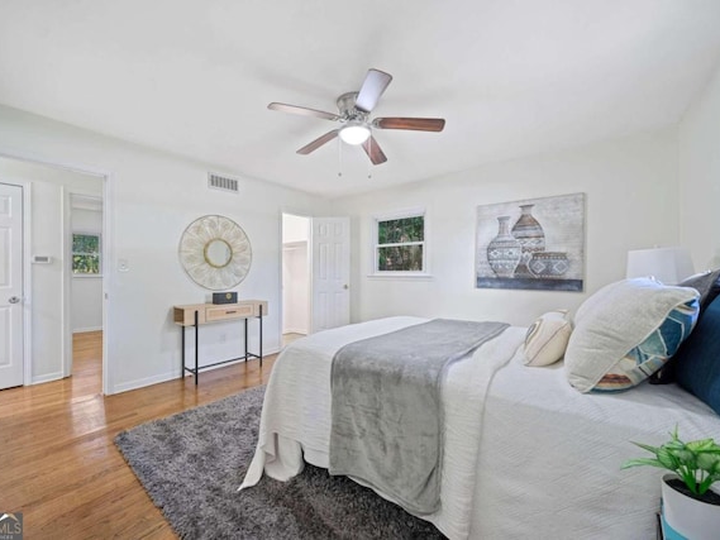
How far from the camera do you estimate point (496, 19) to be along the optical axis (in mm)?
1645

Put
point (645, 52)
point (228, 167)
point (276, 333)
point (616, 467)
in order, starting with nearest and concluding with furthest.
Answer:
1. point (616, 467)
2. point (645, 52)
3. point (228, 167)
4. point (276, 333)

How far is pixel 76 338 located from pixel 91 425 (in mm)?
4372

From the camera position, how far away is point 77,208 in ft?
19.2

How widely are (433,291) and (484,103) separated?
2421mm

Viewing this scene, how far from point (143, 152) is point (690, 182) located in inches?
194

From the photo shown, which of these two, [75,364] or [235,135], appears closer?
[235,135]

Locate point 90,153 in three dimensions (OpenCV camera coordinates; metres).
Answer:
(-2.51, -1.08, 2.81)

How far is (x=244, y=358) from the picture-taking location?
13.1ft

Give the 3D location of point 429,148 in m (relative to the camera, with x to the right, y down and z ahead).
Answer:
(0.71, -1.26, 3.30)

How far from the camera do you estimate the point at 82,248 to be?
609cm

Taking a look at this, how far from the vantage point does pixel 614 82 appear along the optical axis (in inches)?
87.1

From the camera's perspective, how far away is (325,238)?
16.5 ft

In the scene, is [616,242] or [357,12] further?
[616,242]

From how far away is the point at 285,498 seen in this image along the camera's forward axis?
1599mm

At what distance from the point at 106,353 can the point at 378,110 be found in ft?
11.0

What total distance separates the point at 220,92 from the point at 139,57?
19.8 inches

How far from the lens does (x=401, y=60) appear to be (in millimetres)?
1928

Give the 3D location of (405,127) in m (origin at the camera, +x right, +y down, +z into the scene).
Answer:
(0.32, -1.01, 2.24)

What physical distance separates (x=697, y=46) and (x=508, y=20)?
3.81 ft

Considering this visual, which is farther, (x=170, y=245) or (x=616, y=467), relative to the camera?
(x=170, y=245)

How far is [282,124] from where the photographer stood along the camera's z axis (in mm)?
2716

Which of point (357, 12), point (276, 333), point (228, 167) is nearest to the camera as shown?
point (357, 12)
